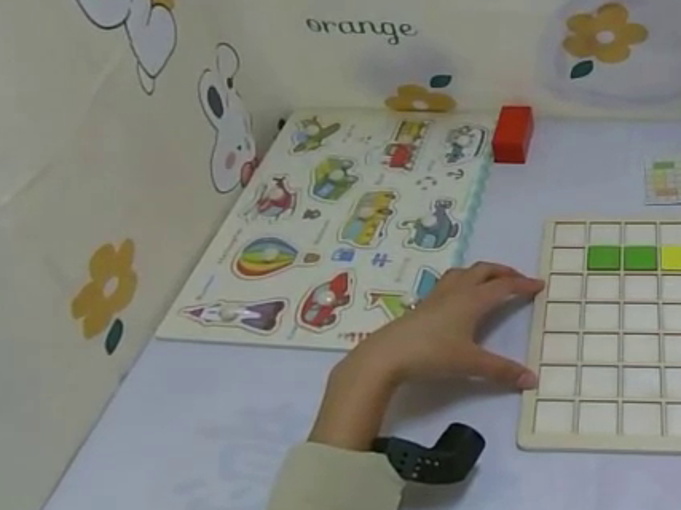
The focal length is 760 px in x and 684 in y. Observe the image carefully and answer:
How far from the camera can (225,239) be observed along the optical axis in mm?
719

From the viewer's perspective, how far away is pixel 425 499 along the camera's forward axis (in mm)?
514

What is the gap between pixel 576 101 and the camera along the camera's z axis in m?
0.685

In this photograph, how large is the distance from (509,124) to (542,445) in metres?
0.333

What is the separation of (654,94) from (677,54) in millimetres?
59

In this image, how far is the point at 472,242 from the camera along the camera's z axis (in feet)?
2.117

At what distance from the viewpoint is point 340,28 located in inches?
26.89

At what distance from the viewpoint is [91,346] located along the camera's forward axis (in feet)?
1.938

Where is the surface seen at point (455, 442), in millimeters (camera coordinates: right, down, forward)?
(70, 127, 488)

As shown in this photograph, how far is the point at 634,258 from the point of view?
58.0 cm

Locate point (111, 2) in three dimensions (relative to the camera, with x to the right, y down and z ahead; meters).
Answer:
(-0.134, -0.170, 0.502)

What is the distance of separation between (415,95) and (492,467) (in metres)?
0.406

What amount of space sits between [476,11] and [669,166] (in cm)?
23.2

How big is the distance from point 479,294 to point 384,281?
0.118m

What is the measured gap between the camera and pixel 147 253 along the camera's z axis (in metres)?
0.627

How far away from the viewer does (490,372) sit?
527mm

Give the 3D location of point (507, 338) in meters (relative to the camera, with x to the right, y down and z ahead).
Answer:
(0.122, 0.072, 0.581)

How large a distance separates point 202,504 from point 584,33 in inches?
18.43
